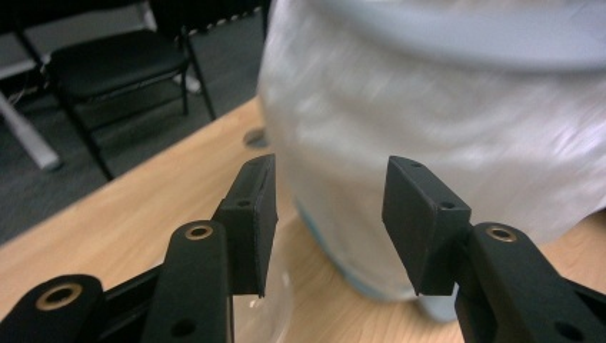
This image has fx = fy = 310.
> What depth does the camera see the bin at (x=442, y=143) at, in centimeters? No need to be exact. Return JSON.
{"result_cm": 13}
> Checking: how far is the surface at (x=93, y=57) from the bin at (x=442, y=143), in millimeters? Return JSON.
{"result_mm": 1209}
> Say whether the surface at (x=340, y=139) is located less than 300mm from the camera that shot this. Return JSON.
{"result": true}
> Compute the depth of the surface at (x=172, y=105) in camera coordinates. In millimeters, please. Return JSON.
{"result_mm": 1559}
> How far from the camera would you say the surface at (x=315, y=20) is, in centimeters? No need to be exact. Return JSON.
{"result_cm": 16}
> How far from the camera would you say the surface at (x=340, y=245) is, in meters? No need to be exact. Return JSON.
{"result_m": 0.24}
